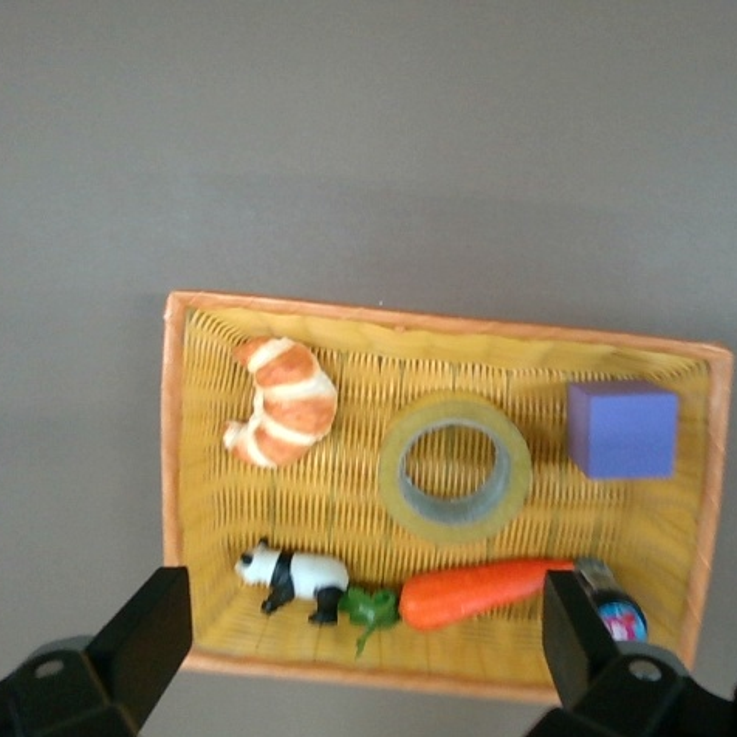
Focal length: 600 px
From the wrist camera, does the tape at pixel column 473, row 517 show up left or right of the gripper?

right

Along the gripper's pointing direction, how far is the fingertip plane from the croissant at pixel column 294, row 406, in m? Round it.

0.27 meters

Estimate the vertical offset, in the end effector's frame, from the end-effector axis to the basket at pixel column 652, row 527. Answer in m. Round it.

down 0.08 meters

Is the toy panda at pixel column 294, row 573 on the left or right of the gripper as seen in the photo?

left

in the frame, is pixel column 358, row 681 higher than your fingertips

no

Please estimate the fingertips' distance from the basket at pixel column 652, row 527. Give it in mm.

379 millimeters

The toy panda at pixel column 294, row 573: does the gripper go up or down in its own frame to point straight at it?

down

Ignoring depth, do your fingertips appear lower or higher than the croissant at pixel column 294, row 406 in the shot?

lower

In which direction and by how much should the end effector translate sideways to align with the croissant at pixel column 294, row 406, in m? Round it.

left 0.07 meters

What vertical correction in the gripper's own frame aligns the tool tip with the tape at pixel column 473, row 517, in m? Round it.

down 0.07 meters

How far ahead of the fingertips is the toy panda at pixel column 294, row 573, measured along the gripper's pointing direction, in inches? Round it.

12 inches

